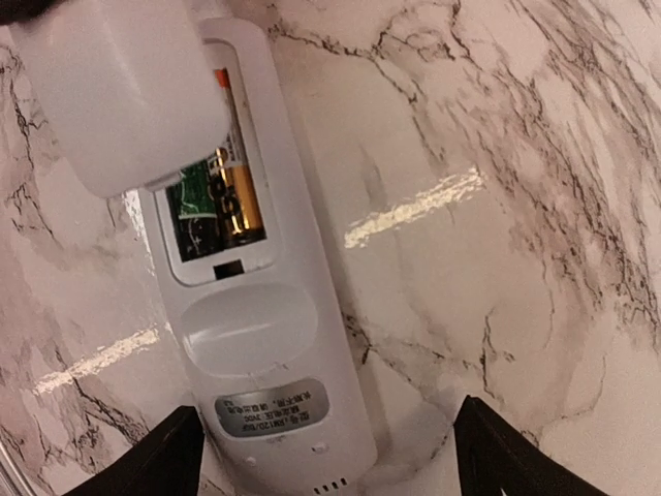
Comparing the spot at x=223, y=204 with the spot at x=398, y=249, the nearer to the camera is the spot at x=223, y=204.
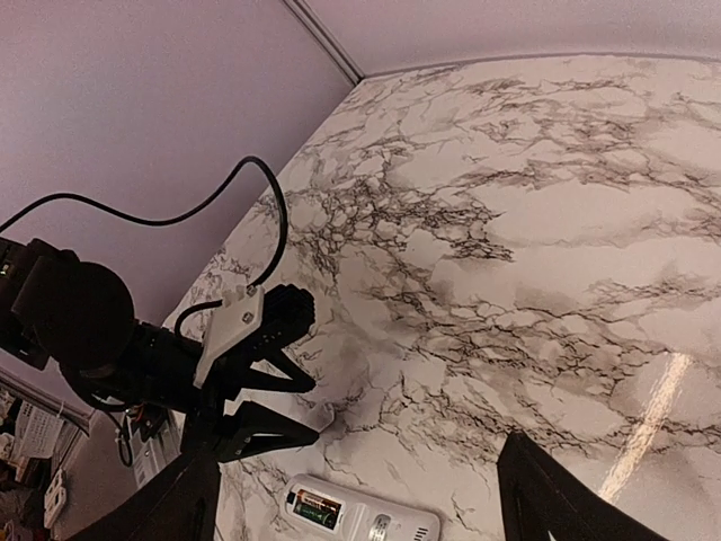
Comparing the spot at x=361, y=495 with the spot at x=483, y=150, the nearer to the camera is the spot at x=361, y=495.
